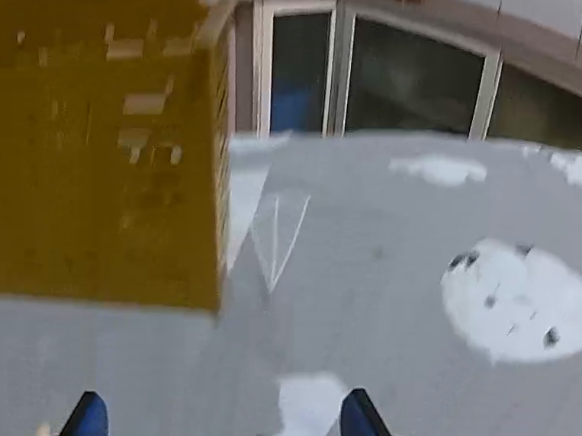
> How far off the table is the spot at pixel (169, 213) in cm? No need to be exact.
5 cm
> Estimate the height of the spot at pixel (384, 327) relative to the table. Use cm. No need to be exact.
0 cm
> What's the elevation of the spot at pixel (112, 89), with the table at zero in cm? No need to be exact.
11 cm
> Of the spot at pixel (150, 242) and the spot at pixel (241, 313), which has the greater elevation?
The spot at pixel (150, 242)
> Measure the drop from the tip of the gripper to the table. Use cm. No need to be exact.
5 cm
